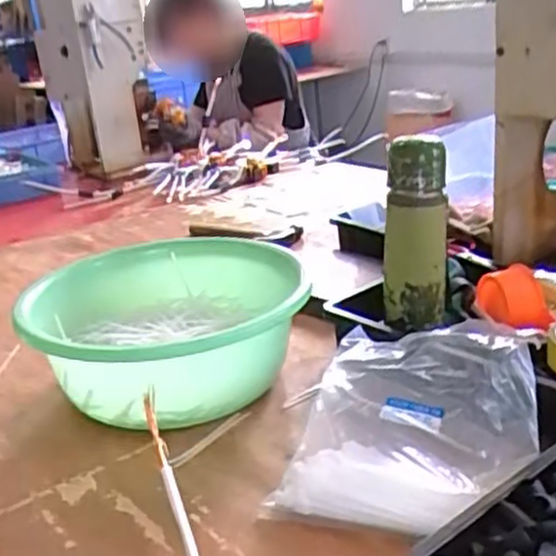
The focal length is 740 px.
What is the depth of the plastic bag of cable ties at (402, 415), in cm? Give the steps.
Opposite edges: (294, 452), (538, 452)
Physical span ≈ 21.9 cm
Span in the image = 538 − 294 = 244 px
Depth = focal length × physical span ÷ span in the image = 740 × 21.9 ÷ 244 = 66.4 cm
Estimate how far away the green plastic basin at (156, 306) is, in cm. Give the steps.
Opposite edges: (22, 341), (312, 285)
Physical span ≈ 33.2 cm
Span in the image = √((312 − 22)² + (341 − 285)²) = 295 px
Depth = focal length × physical span ÷ span in the image = 740 × 33.2 ÷ 295 = 83.3 cm
